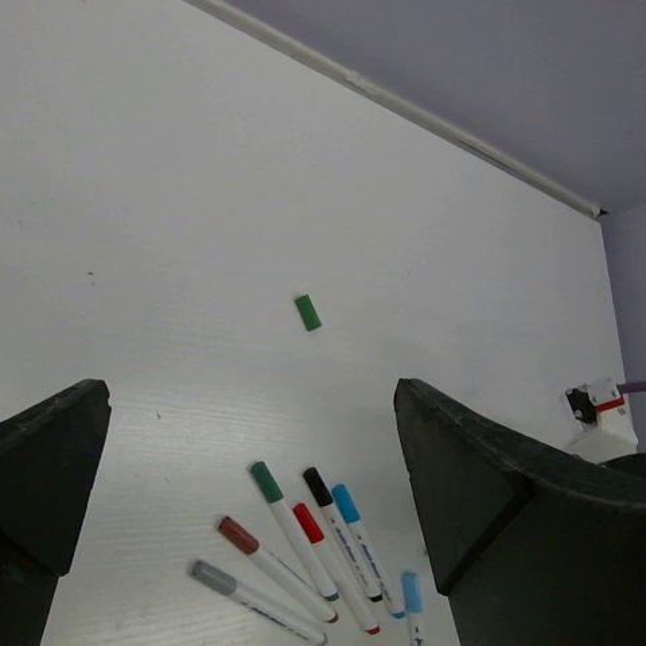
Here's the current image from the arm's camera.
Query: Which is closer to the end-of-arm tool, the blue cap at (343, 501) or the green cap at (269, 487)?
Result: the green cap
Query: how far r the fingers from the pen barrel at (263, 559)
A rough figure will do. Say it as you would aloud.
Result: twenty-seven centimetres
